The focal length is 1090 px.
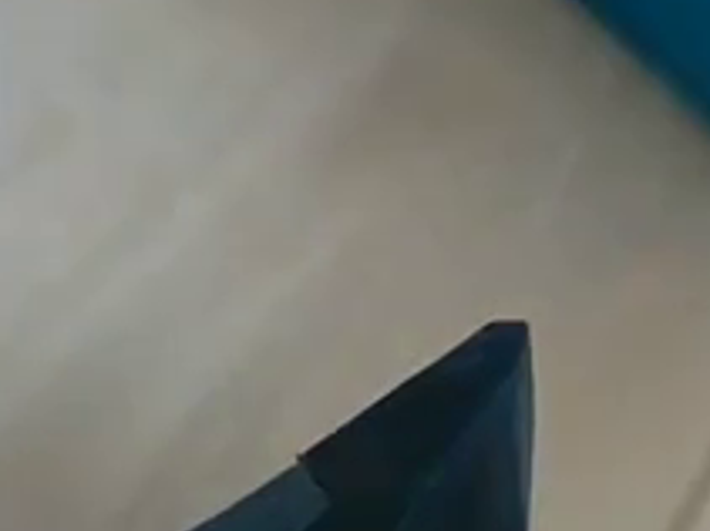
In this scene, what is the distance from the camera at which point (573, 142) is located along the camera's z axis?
0.226 metres

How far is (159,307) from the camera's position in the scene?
0.626 ft

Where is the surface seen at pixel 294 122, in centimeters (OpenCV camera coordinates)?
(-1.0, -2.6, 20.2)

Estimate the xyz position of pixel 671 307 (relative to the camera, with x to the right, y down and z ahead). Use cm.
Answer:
(6.9, 1.0, 23.4)

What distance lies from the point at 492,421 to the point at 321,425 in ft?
0.385

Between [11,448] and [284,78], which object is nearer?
[11,448]

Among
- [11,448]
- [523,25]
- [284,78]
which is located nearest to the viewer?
[11,448]

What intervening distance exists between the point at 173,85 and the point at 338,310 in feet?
0.158

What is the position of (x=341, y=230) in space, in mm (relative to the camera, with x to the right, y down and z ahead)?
(-2, -7, 204)

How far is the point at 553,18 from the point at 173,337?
0.331 feet

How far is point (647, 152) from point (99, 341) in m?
0.119

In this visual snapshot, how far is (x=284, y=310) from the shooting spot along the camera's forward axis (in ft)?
0.653

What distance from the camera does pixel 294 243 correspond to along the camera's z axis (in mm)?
201

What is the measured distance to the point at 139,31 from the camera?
193 millimetres

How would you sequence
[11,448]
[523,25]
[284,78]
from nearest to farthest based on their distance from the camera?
[11,448] → [284,78] → [523,25]

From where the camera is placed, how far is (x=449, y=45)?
21.6 cm

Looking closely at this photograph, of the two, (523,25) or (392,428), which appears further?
(523,25)

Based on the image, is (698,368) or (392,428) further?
(698,368)

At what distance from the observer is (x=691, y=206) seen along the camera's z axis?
0.238m

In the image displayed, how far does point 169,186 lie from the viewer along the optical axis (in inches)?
7.59

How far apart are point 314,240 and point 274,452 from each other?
37 millimetres

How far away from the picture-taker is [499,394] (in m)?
0.087

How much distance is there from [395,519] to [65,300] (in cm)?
12.7
